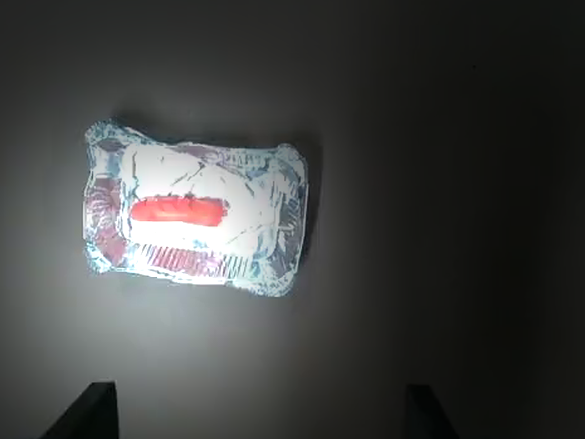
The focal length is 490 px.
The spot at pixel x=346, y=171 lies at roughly 20.7 inches from the camera.
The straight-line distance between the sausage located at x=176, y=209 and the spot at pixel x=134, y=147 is 3.0 inches.
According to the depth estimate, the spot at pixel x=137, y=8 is 19.4 inches from the camera.
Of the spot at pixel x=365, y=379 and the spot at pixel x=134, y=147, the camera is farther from the spot at pixel x=365, y=379.
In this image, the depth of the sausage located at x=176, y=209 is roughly 20.3 inches.
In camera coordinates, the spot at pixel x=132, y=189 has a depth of 20.6 inches.
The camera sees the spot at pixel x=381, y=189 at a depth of 20.8 inches.
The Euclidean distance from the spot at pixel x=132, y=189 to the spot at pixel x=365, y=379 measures 13.5 inches.
